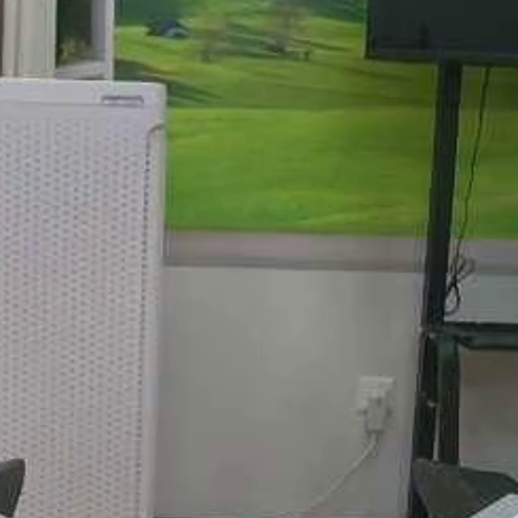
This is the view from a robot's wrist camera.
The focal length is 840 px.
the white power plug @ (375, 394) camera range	201.1 centimetres.
